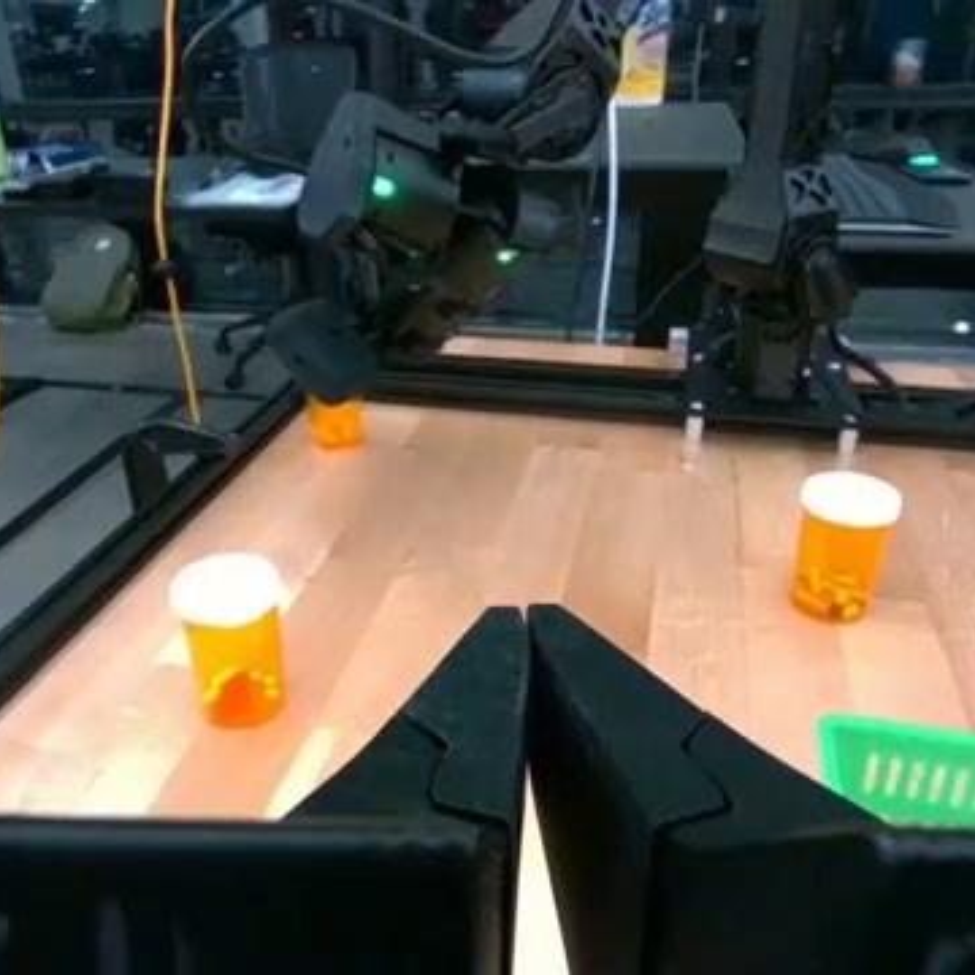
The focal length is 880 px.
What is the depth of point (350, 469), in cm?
62.4
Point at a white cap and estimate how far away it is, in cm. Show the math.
Position in the image: (223, 591)
Edges: (171, 590), (280, 590)
Apparent size = 280 - 171 = 109 px
Real size ≈ 4.6 cm
Depth = focal length × real size / apparent size = 880 × 4.6 / 109 = 37.1 cm
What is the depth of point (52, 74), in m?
3.52
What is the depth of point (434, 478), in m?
0.61
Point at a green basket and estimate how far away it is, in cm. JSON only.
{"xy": [935, 775], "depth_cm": 29.7}
